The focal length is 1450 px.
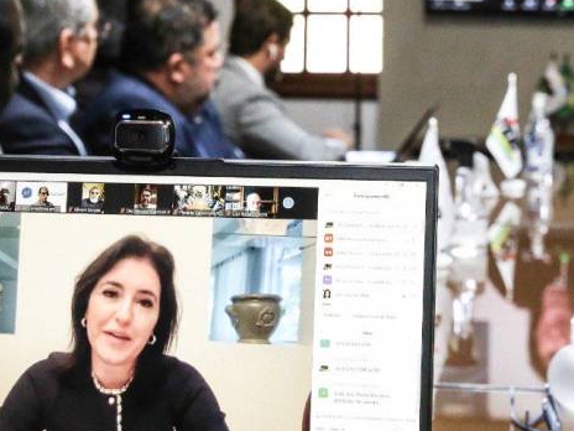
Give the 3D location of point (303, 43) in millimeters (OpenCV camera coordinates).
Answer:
(95, -981, 8251)

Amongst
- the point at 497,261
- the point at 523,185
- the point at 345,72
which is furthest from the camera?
the point at 345,72

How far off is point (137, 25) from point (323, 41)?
192 inches

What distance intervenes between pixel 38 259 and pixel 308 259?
218mm

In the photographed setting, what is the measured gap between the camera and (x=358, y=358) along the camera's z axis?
1140 mm

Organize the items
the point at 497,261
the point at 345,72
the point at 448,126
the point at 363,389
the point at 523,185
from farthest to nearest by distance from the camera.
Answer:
1. the point at 345,72
2. the point at 448,126
3. the point at 523,185
4. the point at 497,261
5. the point at 363,389

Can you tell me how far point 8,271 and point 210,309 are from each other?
17cm

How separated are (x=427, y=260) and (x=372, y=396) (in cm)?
12

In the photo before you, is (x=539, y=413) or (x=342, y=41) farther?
(x=342, y=41)

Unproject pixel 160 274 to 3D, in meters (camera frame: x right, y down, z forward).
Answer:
(-0.10, 0.05, 1.16)

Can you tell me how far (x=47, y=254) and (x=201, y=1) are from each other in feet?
7.96

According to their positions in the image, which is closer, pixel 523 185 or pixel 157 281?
pixel 157 281

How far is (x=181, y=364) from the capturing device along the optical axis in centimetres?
115

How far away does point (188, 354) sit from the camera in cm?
115

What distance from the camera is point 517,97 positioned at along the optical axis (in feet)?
22.5

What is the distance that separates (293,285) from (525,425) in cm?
55

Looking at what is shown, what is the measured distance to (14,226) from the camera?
118 cm

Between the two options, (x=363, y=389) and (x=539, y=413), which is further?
(x=539, y=413)

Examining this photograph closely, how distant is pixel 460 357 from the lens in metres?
1.98

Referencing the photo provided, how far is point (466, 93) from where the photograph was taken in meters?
6.81

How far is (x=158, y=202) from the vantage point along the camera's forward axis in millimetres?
1168

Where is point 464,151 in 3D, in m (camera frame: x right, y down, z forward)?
(0.47, -0.17, 3.81)

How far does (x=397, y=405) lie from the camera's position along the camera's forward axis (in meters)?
1.13
